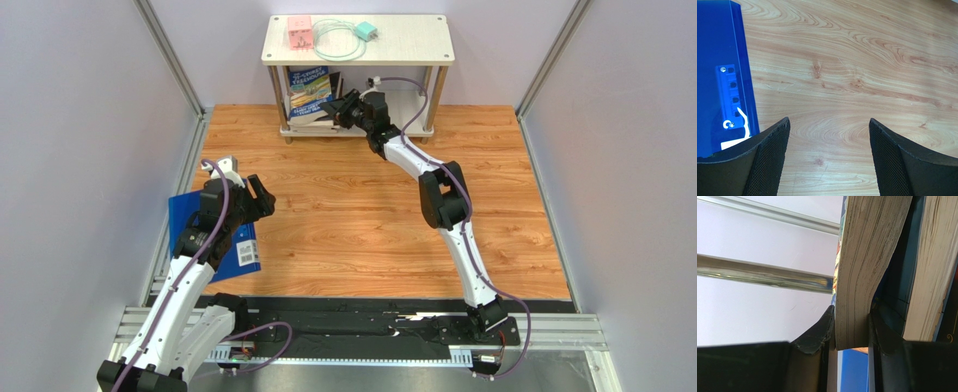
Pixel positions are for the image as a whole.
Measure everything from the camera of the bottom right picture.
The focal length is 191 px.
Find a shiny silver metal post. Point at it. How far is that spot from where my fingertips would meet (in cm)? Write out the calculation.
Where the fingertips would meet: pixel (854, 313), depth ≈ 14.9 cm
Shiny silver metal post: pixel (753, 272), depth ≈ 22.7 cm
Forward = object depth − fingertip depth = 22.7 − 14.9 = 7.8 cm
Right of the fingertips ≈ -12.1 cm
Down from the fingertips ≈ -4.0 cm
Straight-line distance = √(forward² + right² + down²) = √(7.8² + (-12.1)² + (-4.0)²) = 14.9 cm
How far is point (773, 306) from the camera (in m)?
0.597
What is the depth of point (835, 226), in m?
0.600
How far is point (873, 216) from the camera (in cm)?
11.4
